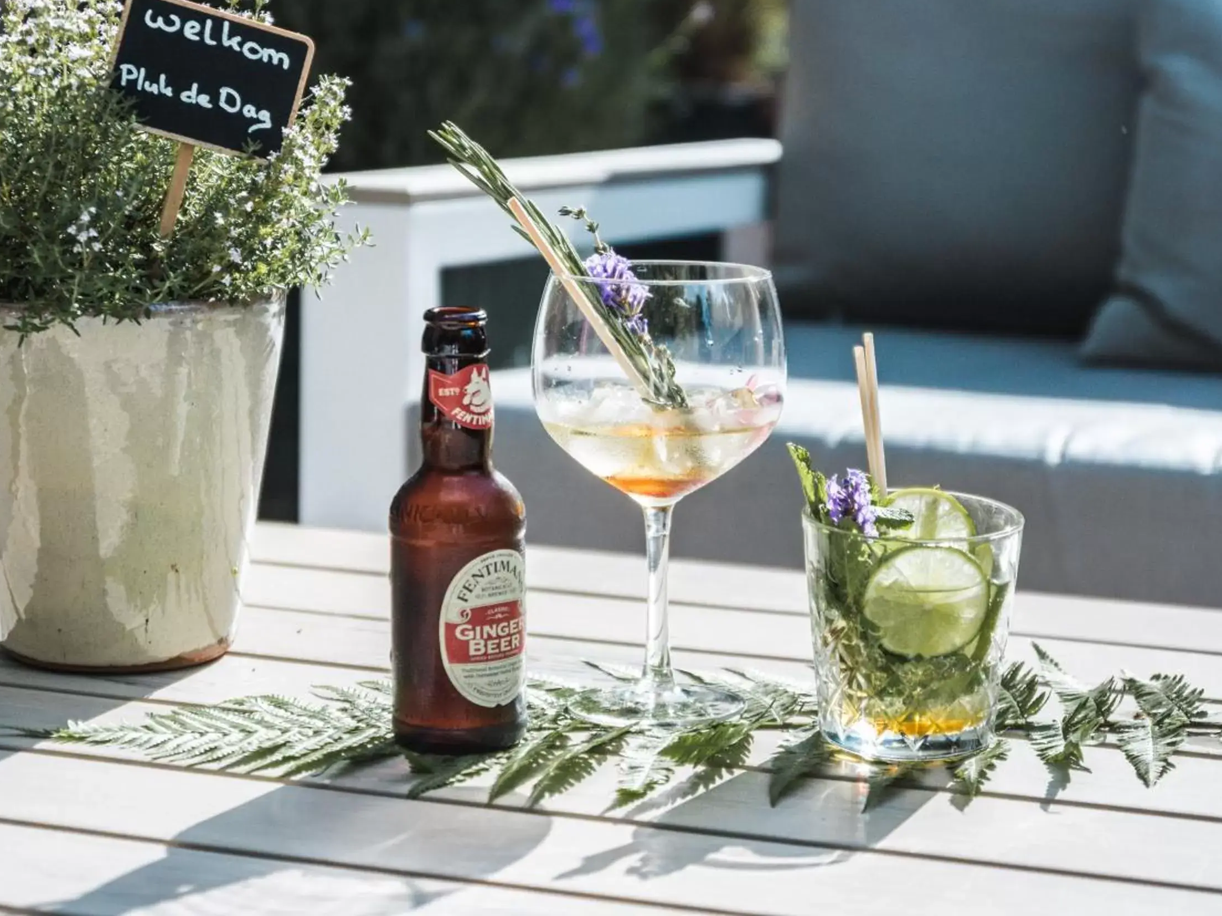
How far does the brown glass bottle lie from the point of view of this shot, in metres?
=> 1.28 metres
depth of pixel (905,727)
[metres]
=> 1.29 metres
distance camera the cream glazed pot near (118,476)
[metres]
=> 1.37 metres
Could you work out the distance between pixel (134,84) and the cream glazed pot near (118,476), in metres?
=> 0.19 metres
Distance of the wooden skewer stick near (580,298) from the lens, in metres?
=> 1.31 metres
What's the distance from my viewpoint to the stemmed cocktail glass, in metres?
=> 1.32 metres
How far back from the lens is pixel (134,84), in metres?
=> 1.36 metres
